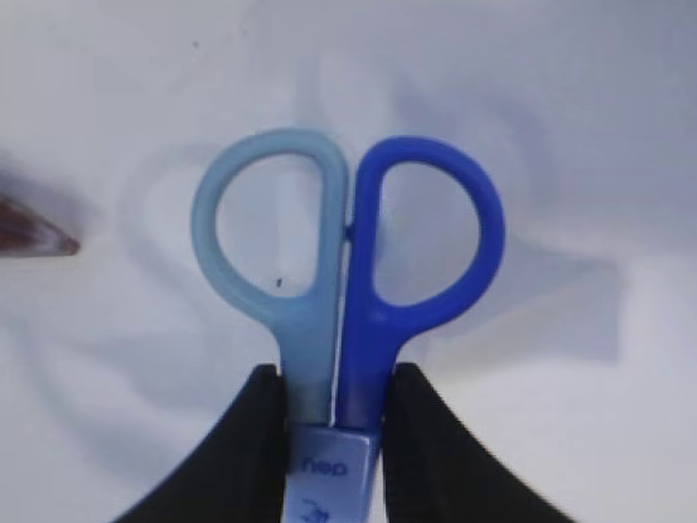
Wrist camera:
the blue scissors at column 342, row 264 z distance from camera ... 0.12 meters
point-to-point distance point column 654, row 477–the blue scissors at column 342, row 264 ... 0.09 meters
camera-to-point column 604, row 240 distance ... 0.13 meters
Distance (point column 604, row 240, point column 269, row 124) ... 0.08 meters
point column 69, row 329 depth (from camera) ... 0.15 meters
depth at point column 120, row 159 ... 0.14 meters
